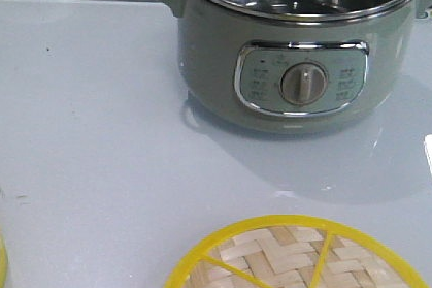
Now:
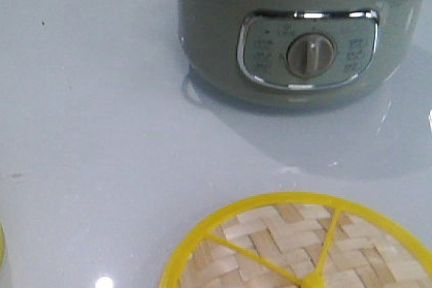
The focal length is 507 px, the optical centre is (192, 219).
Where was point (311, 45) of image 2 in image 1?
[305, 74]
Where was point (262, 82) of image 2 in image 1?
[258, 109]
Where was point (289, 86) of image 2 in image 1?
[284, 113]
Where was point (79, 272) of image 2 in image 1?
out of view
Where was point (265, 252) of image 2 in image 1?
[260, 274]
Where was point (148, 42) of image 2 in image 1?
[149, 69]
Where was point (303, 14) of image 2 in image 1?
[297, 45]
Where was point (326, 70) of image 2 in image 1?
[318, 98]
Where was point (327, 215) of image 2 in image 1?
[319, 237]
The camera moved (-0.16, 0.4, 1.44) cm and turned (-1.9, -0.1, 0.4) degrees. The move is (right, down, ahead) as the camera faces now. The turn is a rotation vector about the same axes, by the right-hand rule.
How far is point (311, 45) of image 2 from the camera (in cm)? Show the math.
Match in image 1: (305, 74)
Lens distortion: small
Corrected for the turn = (305, 74) rotated by (1.9, 0.1, -0.4) degrees = (306, 55)
Shift in y = 55 - 45 = 10 px
Pixels from centre = 55 - 219 = -164 px
Depth = (focal length * move down - pixels from centre * move ahead) / shift = (507 * 0.4 - (-164) * 1.44) / 10 = (202.8 - (-236.16)) / 10 = 438.96 / 10 = 43.9 cm
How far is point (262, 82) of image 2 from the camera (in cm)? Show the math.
Match in image 1: (258, 109)
Lens distortion: small
Corrected for the turn = (258, 109) rotated by (1.9, 0.1, -0.4) degrees = (259, 91)
Shift in y = 91 - 82 = 9 px, too small to triangulate
Depth by eye ~ 47.0 cm
